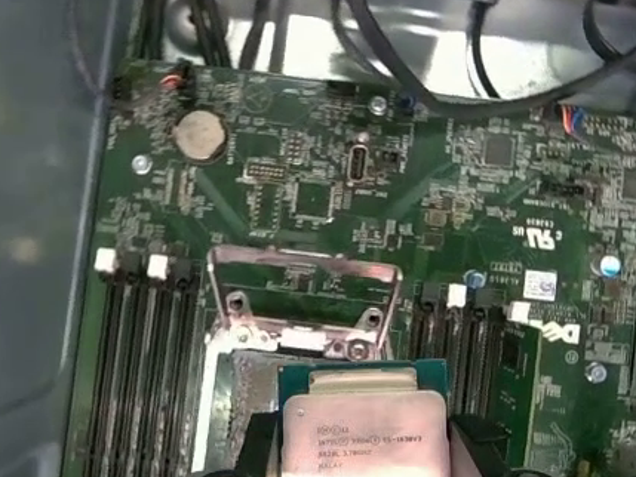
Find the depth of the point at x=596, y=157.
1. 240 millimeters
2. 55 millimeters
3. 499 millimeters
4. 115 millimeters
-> 1
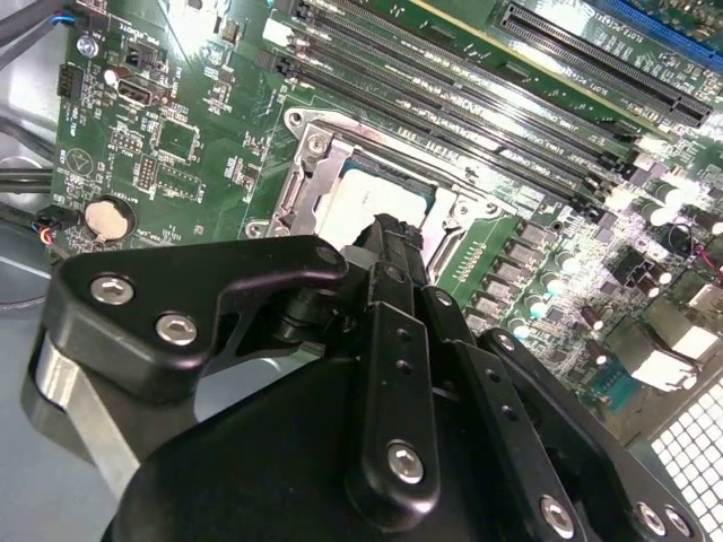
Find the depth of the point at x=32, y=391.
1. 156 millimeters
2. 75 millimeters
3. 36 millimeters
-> 2
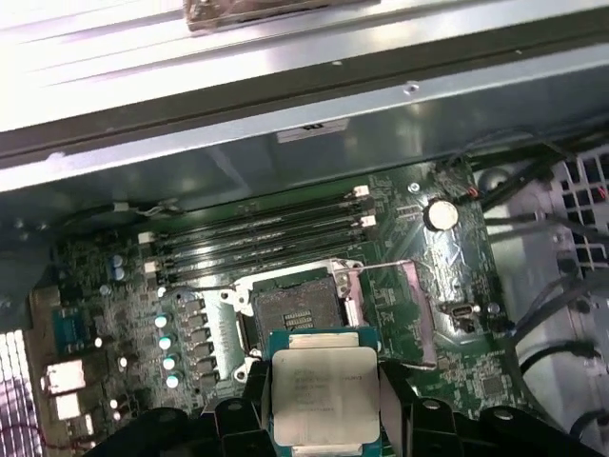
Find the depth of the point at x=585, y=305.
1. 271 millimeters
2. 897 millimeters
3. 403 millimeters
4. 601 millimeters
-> 1
